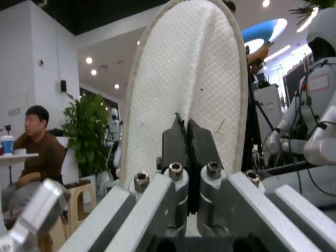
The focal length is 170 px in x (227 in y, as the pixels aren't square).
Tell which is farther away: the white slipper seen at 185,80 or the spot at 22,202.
spot at 22,202
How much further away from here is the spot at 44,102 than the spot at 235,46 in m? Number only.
2.65
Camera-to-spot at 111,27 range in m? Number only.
3.84
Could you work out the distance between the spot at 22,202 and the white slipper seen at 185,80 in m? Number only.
1.92
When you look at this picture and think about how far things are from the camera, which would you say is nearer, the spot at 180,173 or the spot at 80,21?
spot at 180,173
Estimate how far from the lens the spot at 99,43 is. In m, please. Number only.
3.89
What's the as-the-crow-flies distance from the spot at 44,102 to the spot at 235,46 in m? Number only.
3.42
